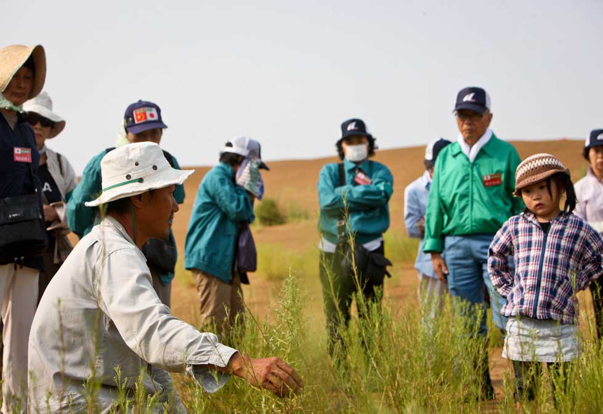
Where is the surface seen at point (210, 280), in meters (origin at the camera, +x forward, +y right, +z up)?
(5.48, -0.73, -0.59)

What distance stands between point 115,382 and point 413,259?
1250cm

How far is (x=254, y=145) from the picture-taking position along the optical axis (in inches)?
228

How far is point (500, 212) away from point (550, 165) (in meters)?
1.05

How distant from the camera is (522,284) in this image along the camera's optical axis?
3801mm

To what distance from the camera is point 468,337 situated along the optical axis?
12.1 feet

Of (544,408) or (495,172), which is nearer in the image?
(544,408)

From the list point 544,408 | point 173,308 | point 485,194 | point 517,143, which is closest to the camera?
point 544,408

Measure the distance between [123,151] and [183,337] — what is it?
80 cm

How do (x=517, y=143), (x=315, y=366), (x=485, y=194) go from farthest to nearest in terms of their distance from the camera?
1. (x=517, y=143)
2. (x=485, y=194)
3. (x=315, y=366)

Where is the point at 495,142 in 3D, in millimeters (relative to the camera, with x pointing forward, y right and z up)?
(5027, 1429, 479)

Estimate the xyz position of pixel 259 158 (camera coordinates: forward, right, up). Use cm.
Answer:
(588, -36, 42)

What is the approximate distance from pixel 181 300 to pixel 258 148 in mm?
5956

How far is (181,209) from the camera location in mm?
44406

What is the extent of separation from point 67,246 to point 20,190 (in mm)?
936

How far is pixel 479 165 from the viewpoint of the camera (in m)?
4.97

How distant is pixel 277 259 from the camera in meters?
12.8

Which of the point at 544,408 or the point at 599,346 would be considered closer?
the point at 544,408

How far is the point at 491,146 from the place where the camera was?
5000mm

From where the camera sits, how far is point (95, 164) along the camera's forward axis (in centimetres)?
443

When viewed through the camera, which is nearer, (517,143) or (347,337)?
(347,337)

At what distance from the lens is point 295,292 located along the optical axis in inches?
114

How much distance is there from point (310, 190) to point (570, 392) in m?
49.5
